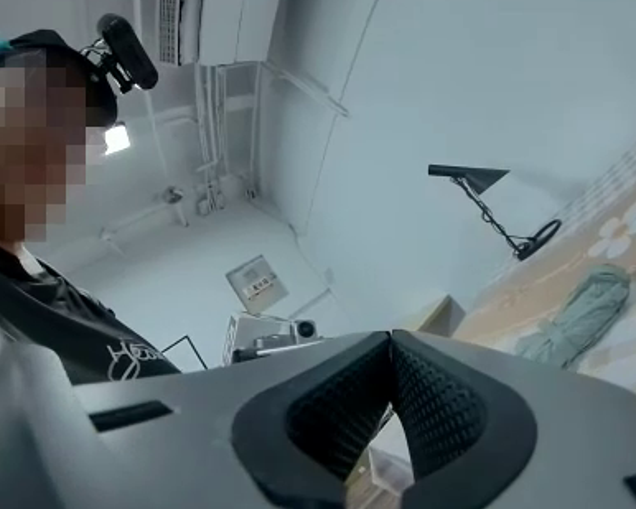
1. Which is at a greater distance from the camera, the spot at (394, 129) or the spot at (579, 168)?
The spot at (394, 129)
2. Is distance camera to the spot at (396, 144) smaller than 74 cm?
No
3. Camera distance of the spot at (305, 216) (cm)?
~265 cm
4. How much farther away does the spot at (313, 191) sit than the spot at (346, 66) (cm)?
~99 cm
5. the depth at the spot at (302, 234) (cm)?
~292 cm
